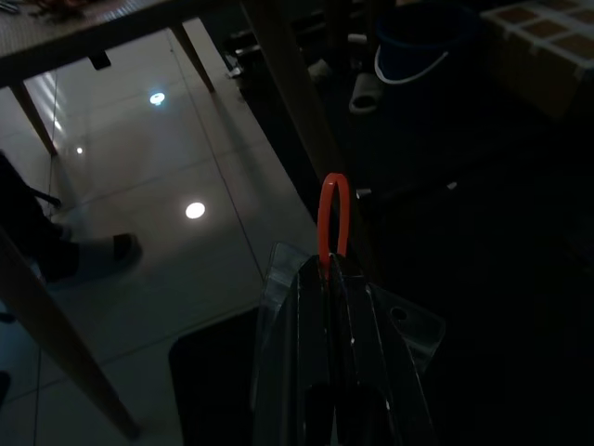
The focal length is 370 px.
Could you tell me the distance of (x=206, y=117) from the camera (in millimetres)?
1415

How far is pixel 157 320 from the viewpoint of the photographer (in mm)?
915

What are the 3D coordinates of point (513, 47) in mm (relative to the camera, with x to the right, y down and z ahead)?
(581, -467, 986)

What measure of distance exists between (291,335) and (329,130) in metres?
0.522

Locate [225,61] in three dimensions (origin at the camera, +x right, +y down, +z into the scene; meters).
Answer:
(-0.315, -0.718, 1.656)

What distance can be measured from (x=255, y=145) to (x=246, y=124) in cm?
12.7

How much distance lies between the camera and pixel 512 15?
1.030 m

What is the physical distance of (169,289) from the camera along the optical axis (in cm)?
96.4

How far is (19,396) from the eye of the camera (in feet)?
2.772

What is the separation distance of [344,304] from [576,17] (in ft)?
4.288

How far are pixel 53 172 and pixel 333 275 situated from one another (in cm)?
151.3

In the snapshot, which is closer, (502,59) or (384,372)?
(384,372)

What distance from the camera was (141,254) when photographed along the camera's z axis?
1043mm

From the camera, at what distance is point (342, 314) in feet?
0.260

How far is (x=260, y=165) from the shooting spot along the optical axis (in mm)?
1213

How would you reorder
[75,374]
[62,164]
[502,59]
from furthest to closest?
1. [62,164]
2. [502,59]
3. [75,374]

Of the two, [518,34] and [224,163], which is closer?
[518,34]

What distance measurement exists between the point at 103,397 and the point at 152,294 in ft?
1.076

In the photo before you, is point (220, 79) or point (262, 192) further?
point (220, 79)

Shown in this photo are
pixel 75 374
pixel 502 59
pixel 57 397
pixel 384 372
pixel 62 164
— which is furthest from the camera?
pixel 62 164

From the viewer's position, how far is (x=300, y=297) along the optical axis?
0.276 ft

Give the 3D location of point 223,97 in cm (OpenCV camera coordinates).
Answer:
(-29.3, -50.2, 148.5)

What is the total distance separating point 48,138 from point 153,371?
3.229 ft
